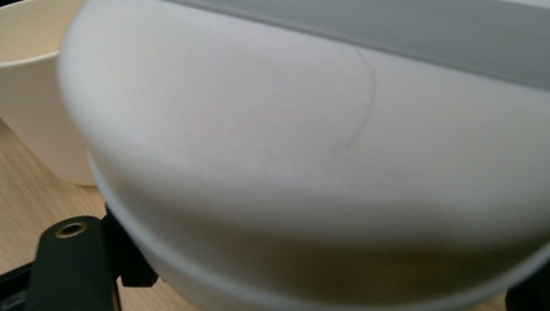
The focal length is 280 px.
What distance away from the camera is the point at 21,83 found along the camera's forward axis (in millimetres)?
131

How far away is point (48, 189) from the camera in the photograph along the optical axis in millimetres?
186

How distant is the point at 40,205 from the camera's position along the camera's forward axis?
0.18m

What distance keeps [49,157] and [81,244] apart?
0.14 metres

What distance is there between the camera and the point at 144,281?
71mm

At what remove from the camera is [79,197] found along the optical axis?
0.18 metres

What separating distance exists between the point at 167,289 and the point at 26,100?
0.12m

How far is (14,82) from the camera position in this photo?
130mm

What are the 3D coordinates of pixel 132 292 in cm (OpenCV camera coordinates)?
(-7.2, 7.0, 14.3)

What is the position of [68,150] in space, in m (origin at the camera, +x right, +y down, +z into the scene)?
(-0.119, -0.002, 0.161)

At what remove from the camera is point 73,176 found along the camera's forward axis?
17.5 cm

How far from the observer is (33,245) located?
0.16 metres

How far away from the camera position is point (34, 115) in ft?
0.47

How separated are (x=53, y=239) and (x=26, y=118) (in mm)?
121

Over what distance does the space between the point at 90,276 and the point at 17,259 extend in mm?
154

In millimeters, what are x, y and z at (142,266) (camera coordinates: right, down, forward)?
(-34, 29, 73)
